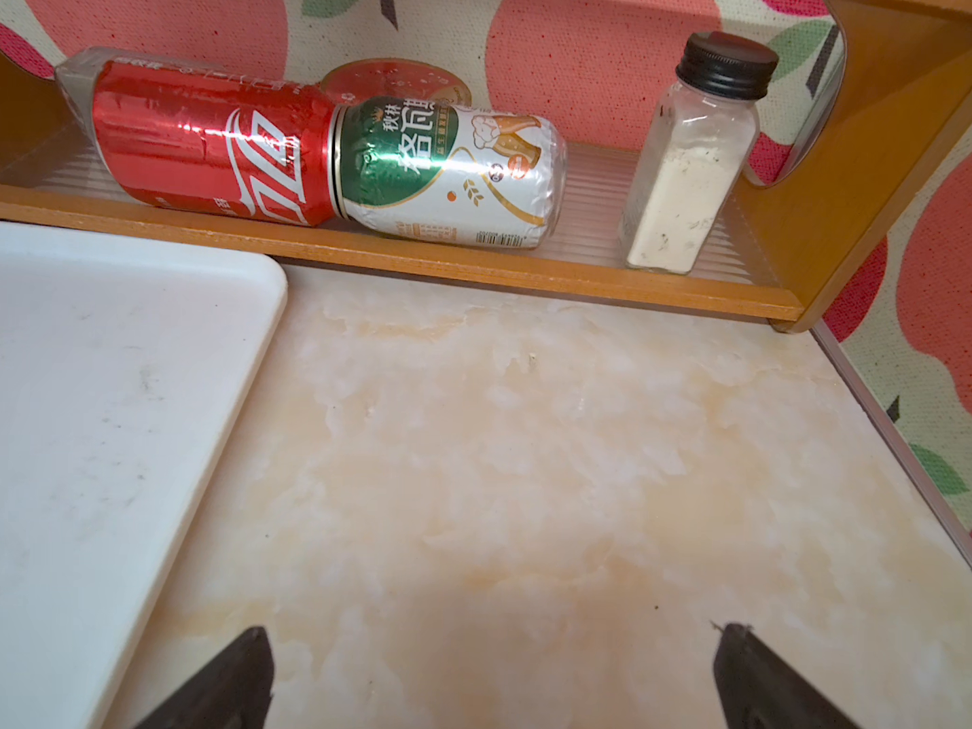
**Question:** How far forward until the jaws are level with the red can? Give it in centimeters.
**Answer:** 19.2 centimeters.

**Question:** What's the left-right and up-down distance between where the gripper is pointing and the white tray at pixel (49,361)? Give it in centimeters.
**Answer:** 19.6 centimeters to the left / 1.0 centimeters up.

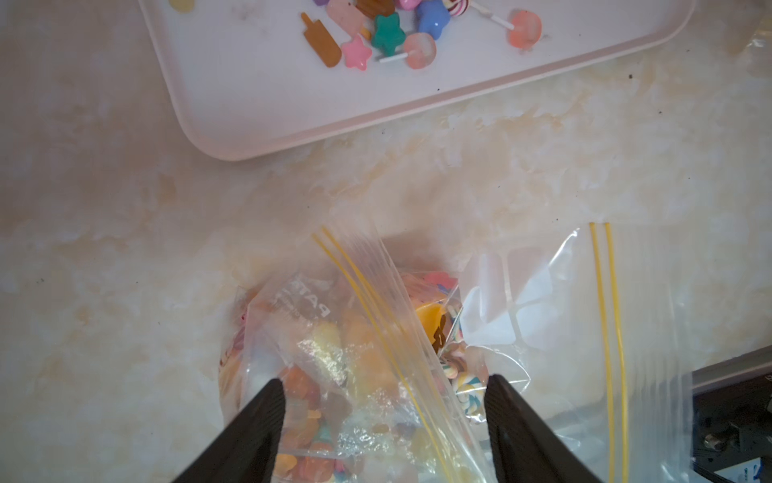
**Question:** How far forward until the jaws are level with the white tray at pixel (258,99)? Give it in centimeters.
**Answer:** 15.5 centimeters.

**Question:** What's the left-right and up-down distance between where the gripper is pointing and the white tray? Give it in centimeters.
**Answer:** 8.9 centimeters to the left / 8.3 centimeters up.

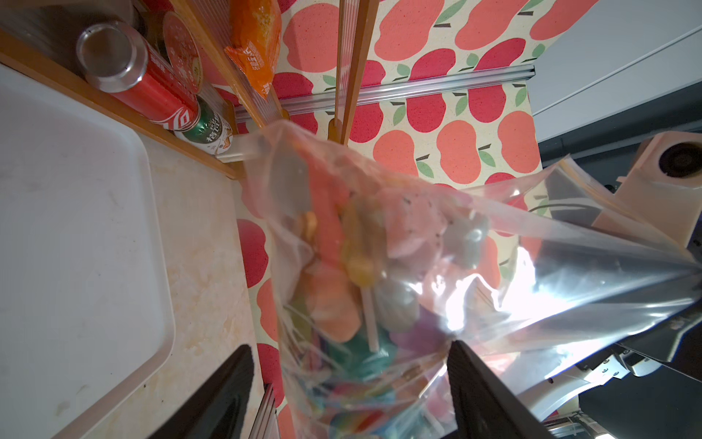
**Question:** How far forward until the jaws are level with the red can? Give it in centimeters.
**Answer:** 19.8 centimeters.

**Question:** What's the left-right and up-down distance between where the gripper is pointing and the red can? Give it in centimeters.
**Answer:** 20.5 centimeters to the left / 9.9 centimeters up.

